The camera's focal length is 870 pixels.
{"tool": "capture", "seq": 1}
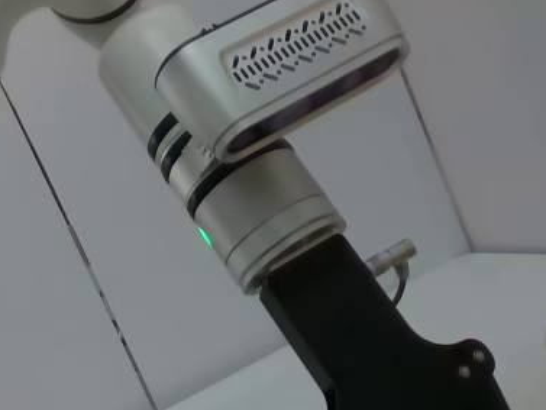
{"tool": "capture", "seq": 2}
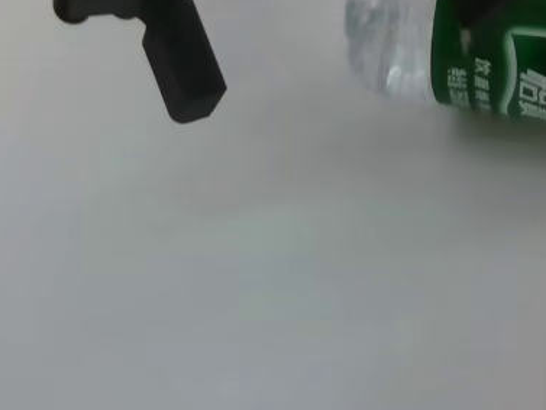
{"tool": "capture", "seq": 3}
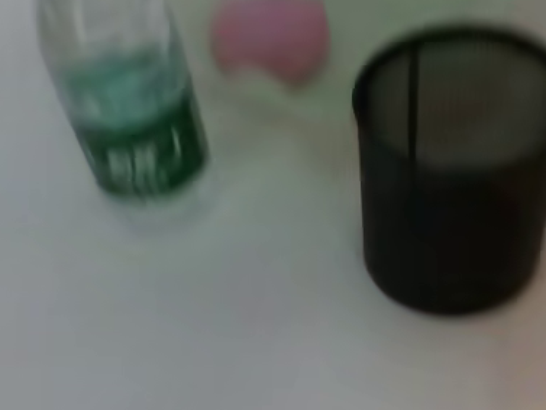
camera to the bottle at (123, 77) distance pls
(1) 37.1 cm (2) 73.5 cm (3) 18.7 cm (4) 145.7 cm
1
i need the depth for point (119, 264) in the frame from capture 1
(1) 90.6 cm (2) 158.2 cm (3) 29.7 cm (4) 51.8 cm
1
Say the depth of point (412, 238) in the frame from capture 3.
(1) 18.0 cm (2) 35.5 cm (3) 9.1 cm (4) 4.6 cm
2
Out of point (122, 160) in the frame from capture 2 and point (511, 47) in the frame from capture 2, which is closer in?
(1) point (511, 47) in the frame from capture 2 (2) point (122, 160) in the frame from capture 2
1
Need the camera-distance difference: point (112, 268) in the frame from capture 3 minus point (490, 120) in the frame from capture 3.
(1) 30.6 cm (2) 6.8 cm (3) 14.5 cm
2
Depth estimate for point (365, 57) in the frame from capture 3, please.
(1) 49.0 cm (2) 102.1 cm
1
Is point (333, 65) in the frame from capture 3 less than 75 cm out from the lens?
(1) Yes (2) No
1
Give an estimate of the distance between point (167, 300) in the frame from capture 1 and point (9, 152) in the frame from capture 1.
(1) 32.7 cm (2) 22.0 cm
2
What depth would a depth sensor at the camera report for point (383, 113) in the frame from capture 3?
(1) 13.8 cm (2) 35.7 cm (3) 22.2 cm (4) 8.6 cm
2
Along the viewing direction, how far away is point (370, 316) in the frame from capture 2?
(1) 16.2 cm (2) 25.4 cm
2
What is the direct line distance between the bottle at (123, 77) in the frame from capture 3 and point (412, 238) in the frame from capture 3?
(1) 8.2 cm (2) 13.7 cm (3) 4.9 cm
2
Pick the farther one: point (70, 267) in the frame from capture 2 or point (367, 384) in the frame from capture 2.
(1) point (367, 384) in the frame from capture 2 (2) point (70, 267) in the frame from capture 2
2
